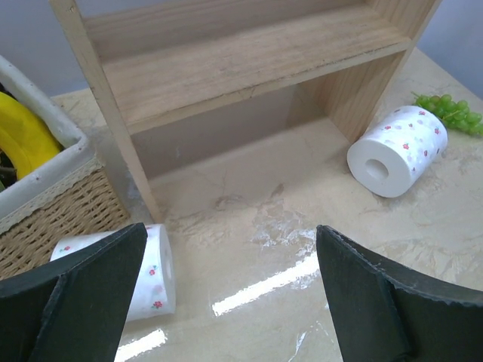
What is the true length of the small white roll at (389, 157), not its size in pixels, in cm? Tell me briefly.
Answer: It measures roughly 15.2 cm.
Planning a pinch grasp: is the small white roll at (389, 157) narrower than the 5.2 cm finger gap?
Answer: no
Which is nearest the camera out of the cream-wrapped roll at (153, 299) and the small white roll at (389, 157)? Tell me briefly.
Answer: It's the cream-wrapped roll.
